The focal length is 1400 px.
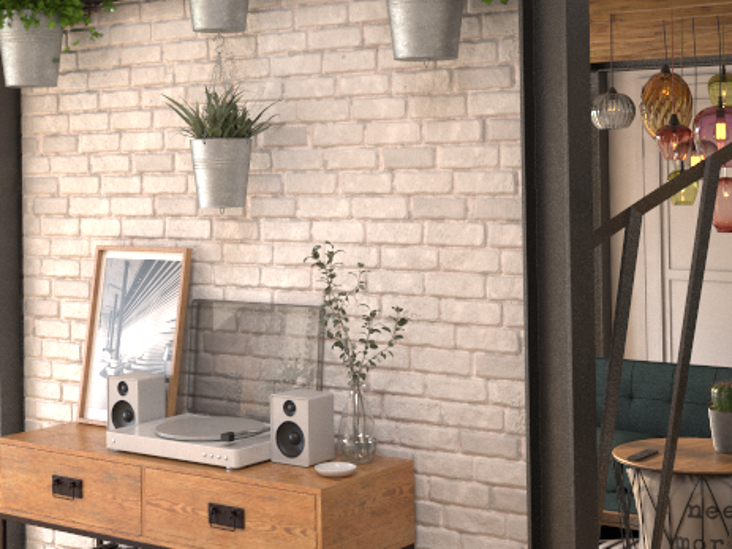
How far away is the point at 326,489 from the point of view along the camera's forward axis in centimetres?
367

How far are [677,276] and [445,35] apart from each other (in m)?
5.24

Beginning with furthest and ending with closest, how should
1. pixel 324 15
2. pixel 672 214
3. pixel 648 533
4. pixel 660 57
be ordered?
pixel 672 214, pixel 660 57, pixel 648 533, pixel 324 15

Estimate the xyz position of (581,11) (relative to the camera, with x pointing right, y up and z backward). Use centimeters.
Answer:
(56, 68, -360)

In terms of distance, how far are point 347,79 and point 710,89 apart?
230 centimetres

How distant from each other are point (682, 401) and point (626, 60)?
16.8 feet

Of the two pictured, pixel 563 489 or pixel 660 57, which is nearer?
pixel 563 489

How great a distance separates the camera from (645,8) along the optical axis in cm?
540

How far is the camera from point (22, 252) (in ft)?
16.3

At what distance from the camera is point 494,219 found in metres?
3.82

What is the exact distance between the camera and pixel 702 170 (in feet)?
12.0

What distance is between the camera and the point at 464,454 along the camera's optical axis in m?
3.93

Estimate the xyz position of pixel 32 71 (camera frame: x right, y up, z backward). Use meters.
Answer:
(-1.09, 0.66, -4.53)

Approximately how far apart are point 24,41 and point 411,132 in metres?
1.41

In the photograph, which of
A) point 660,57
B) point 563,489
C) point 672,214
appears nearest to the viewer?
point 563,489

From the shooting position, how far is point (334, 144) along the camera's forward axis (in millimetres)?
4114

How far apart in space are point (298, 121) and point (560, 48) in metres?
0.92

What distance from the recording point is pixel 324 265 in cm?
398

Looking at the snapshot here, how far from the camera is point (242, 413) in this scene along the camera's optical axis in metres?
4.34

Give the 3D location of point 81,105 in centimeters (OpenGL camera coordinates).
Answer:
(-97, 58, -473)

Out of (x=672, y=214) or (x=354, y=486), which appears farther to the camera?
(x=672, y=214)

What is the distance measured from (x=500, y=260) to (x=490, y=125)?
365 millimetres

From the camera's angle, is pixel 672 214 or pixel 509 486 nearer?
pixel 509 486
